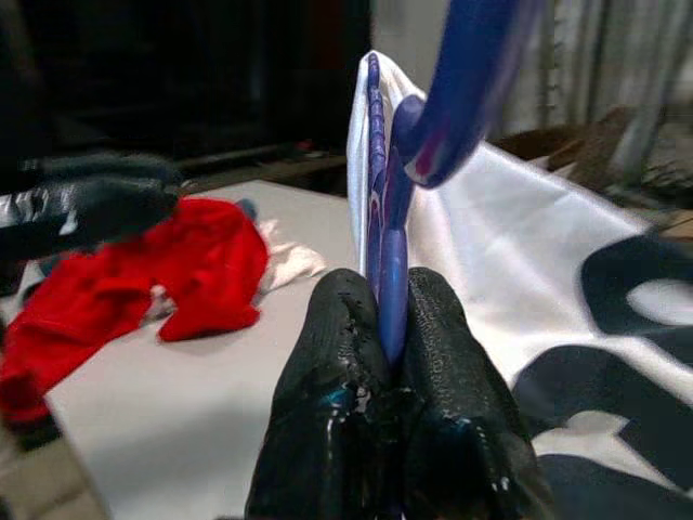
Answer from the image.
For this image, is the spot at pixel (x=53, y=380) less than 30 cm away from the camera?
nope
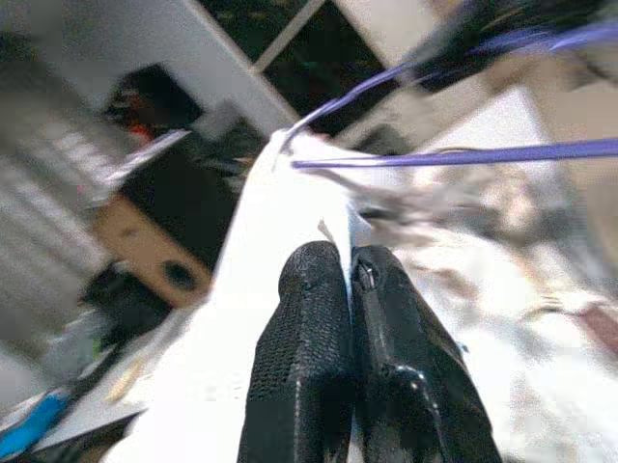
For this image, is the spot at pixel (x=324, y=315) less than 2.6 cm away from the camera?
nope
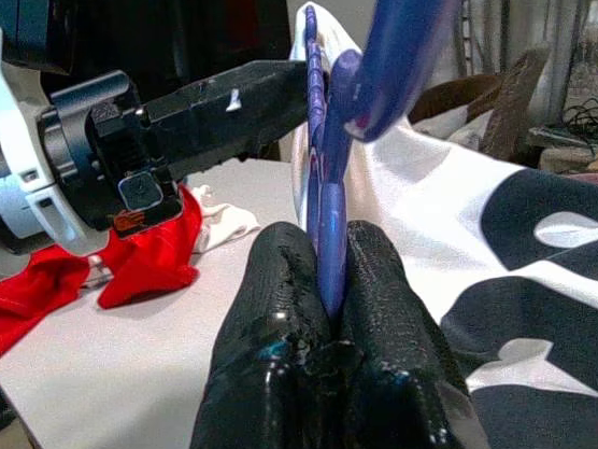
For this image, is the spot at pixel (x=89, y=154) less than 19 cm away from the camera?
yep
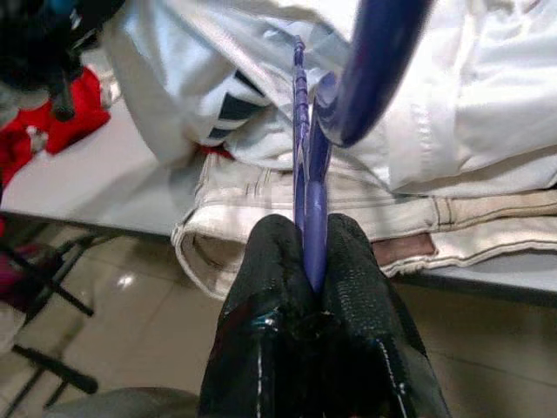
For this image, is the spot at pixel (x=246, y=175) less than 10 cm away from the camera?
nope
